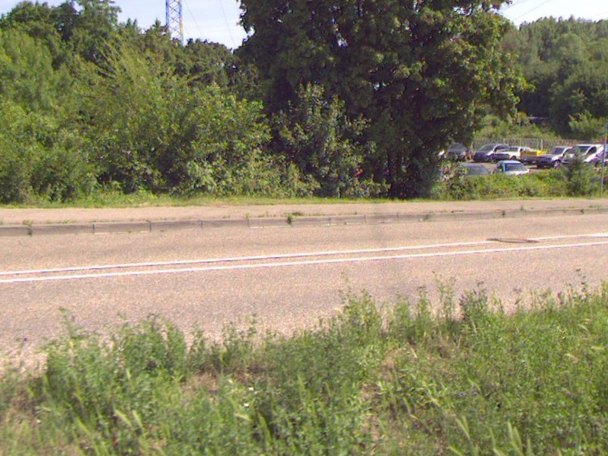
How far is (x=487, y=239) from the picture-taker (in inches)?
448

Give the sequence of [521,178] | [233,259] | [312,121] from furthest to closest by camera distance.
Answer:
[521,178] > [312,121] > [233,259]

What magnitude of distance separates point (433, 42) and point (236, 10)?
7386mm

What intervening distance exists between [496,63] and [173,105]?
9.44 m

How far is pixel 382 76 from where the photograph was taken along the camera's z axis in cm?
2413

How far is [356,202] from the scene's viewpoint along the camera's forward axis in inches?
668

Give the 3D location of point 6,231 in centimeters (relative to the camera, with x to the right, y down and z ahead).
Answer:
(-412, 5, 1047)

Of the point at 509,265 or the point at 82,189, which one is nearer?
the point at 509,265

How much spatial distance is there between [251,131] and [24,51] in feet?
123

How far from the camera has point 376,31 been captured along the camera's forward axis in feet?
72.7

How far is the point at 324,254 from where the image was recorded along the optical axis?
8953 mm

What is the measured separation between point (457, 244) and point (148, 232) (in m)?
4.24

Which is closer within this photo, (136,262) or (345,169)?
(136,262)

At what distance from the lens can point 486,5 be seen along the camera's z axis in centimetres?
2268

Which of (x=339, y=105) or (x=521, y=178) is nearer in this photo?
(x=339, y=105)

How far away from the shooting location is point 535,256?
9418mm

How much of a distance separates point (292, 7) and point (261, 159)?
15.6 feet

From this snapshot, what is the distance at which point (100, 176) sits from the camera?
18.3m

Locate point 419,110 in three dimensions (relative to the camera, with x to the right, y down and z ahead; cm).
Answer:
(325, -323, 2216)

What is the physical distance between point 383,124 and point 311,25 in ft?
11.3

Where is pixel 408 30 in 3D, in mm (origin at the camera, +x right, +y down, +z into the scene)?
(3221, -5899, 24088)

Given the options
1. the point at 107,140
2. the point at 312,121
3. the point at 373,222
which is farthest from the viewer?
the point at 312,121

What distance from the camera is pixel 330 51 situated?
71.7 ft
